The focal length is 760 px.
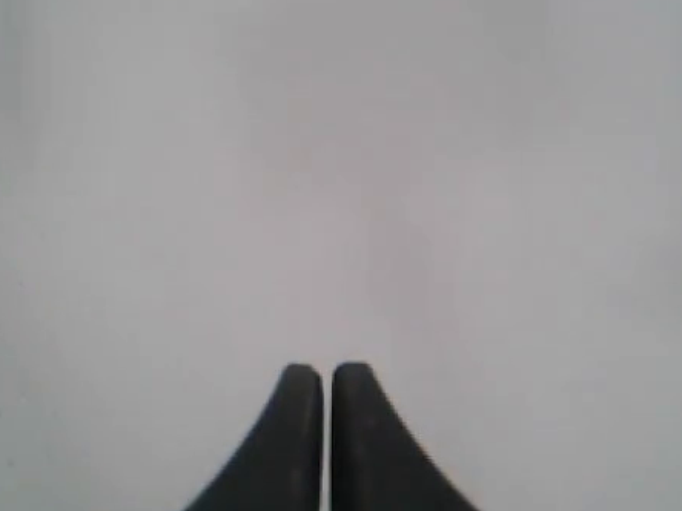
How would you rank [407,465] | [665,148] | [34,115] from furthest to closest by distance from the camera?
[34,115]
[665,148]
[407,465]

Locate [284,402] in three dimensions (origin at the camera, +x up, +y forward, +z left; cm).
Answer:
(-2.0, 10.5, 0.8)

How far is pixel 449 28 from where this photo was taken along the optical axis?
2.201 ft

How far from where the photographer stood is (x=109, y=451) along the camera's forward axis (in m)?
0.751

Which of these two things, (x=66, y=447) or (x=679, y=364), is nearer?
(x=679, y=364)

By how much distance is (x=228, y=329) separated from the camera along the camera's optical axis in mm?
722

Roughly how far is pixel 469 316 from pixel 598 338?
0.374ft

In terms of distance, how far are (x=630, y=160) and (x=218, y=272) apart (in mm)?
386

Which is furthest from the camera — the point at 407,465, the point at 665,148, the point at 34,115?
the point at 34,115

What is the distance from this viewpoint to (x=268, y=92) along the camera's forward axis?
693 millimetres

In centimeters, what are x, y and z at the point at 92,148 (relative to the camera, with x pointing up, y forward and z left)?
(10.2, 71.5, 23.6)

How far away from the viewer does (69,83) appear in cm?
71.2

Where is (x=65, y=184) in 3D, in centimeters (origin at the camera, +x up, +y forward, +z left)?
(6.8, 72.1, 26.3)

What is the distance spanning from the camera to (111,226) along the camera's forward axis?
2.367 feet

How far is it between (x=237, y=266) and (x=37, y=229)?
0.649ft

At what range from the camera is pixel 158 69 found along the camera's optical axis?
27.61 inches

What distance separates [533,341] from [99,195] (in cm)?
42.7

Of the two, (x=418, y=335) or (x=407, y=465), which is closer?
(x=407, y=465)

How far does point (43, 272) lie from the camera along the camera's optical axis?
0.734m

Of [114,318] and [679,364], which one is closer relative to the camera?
[679,364]

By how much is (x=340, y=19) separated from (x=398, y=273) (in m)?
0.239

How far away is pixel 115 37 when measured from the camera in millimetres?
702

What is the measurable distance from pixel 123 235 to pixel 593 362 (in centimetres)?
44.8
